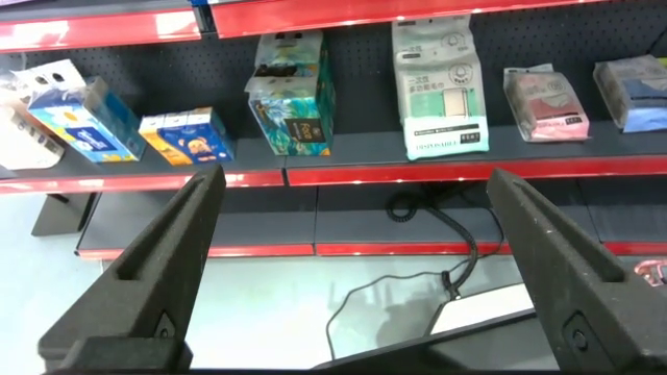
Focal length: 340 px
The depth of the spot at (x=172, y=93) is 93.8cm.
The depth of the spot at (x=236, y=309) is 115.7cm.
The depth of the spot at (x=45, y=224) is 146.6cm.
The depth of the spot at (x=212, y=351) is 111.1cm.
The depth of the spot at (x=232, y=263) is 122.3cm.
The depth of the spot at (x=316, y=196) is 112.9cm.
